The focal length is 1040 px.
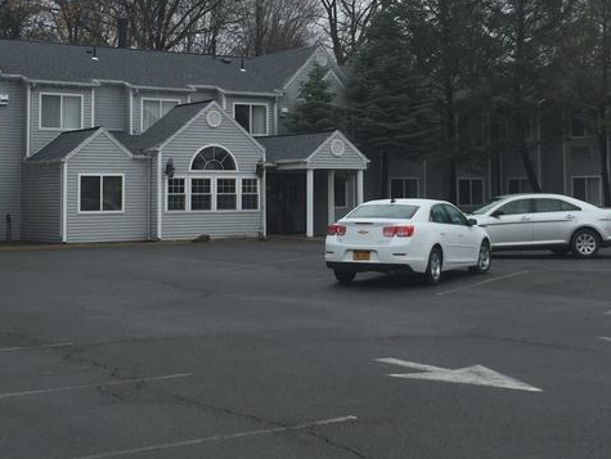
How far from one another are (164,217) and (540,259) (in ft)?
51.4

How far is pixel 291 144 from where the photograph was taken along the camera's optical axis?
3925 cm

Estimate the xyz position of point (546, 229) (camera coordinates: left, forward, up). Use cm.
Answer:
(-575, 2481, 1)

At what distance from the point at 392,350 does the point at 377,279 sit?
8.50 m

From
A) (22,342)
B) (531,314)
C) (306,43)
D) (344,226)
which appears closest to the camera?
(22,342)

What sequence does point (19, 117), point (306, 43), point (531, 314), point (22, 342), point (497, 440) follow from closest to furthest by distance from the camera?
point (497, 440), point (22, 342), point (531, 314), point (19, 117), point (306, 43)

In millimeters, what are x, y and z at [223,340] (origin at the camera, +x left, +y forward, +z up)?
(949, 12153, -1263)

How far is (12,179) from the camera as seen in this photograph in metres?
37.6

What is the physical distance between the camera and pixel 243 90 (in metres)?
42.4

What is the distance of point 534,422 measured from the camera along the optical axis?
7.86 meters

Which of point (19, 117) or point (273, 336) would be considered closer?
point (273, 336)

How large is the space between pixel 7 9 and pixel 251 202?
19.7 metres

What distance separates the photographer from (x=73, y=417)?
8215 mm

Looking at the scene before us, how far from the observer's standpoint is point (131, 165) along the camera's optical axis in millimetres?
36519

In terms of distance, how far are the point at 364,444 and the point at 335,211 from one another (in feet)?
110

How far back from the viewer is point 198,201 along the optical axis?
122 ft

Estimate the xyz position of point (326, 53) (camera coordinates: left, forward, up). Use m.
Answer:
(-0.92, 45.48, 7.82)

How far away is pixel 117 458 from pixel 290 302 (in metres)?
9.11

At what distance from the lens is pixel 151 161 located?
3656cm

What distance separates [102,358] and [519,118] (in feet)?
115

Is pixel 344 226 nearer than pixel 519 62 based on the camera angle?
Yes

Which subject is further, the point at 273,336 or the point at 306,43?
the point at 306,43

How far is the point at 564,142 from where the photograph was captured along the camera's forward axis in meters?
45.3
